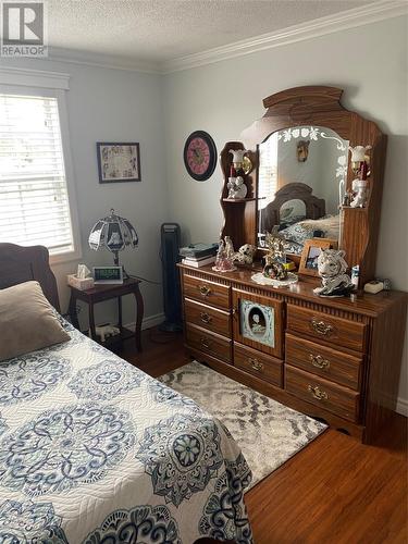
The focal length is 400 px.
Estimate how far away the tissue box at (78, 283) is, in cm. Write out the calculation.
Opposite edges: (67, 280), (94, 284)
Physical size ~ 20.7 cm
Apparent size = sqrt((94 - 67)**2 + (284 - 280)**2) = 27 px
Distance from the camera = focal length * physical size / apparent size = 400 * 20.7 / 27 = 306.7 cm
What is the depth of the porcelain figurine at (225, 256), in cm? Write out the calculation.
Opposite edges: (224, 236), (229, 272)
Physical size ~ 26.2 cm
Apparent size = sqrt((229 - 224)**2 + (272 - 236)**2) = 36 px
Distance from the camera = focal length * physical size / apparent size = 400 * 26.2 / 36 = 291.1 cm
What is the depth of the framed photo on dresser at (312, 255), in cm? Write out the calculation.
Opposite edges: (317, 237), (317, 277)
Physical size ~ 25.9 cm
Apparent size = 277 - 237 = 40 px
Distance from the camera = focal length * physical size / apparent size = 400 * 25.9 / 40 = 259.0 cm
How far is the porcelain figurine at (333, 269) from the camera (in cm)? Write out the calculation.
Opposite edges: (332, 248), (332, 296)
Physical size ~ 27.4 cm
Apparent size = 296 - 248 = 48 px
Distance from the camera = focal length * physical size / apparent size = 400 * 27.4 / 48 = 228.3 cm
